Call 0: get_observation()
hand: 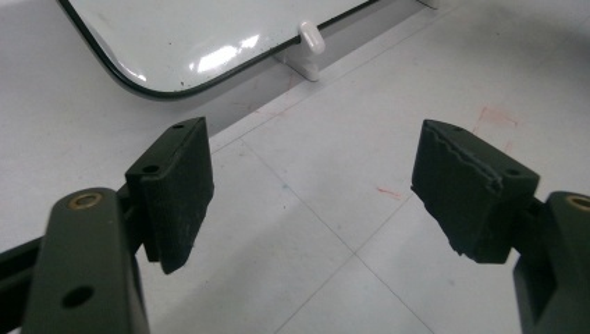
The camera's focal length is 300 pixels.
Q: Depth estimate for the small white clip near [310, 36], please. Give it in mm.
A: 190 millimeters
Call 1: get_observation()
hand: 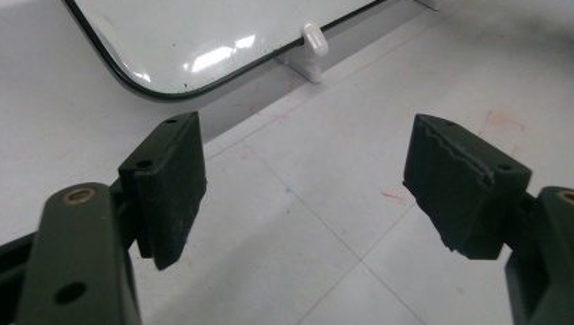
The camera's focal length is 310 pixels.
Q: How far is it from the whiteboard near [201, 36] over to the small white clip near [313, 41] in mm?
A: 69 millimeters
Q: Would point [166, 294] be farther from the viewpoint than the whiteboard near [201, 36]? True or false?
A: false
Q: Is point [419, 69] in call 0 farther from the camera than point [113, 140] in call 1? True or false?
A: true
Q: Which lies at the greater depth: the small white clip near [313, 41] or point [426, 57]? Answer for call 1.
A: point [426, 57]
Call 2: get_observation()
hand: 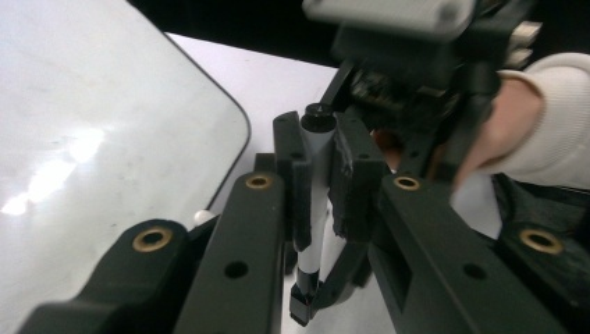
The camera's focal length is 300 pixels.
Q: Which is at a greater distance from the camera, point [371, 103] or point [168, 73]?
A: point [168, 73]
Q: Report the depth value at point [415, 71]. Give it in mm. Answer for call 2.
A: 111 millimeters
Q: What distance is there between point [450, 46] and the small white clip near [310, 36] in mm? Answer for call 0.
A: 142 millimeters
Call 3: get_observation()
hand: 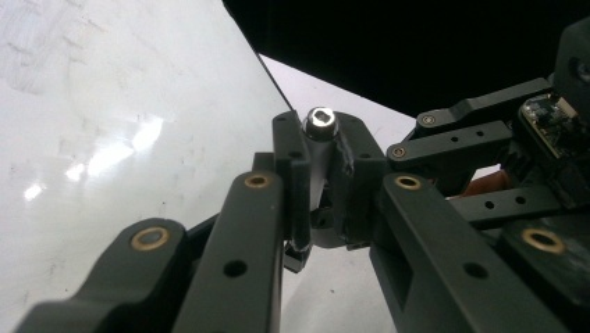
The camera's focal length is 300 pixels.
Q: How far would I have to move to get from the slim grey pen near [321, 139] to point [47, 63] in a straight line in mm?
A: 154 millimeters
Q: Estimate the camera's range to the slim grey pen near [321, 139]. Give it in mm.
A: 102 millimeters
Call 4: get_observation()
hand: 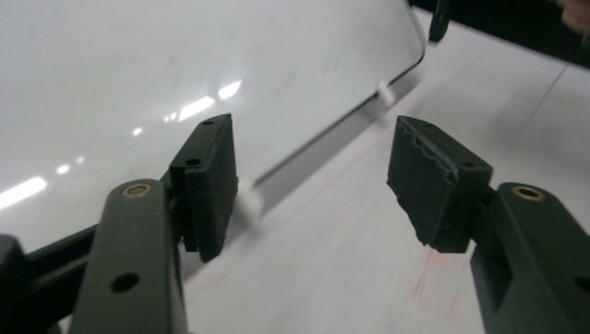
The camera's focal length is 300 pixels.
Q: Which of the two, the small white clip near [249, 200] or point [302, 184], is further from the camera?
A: point [302, 184]
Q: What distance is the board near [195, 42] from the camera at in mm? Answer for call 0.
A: 158 millimeters
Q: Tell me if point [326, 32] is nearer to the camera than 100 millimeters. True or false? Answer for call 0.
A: false
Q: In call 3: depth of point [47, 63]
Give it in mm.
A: 156 millimeters
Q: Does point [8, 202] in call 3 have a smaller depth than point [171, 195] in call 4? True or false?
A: false
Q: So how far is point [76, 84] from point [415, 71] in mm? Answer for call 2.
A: 193 millimeters
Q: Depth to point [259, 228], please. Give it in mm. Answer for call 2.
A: 63 millimeters
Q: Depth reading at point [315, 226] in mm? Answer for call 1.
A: 155 millimeters
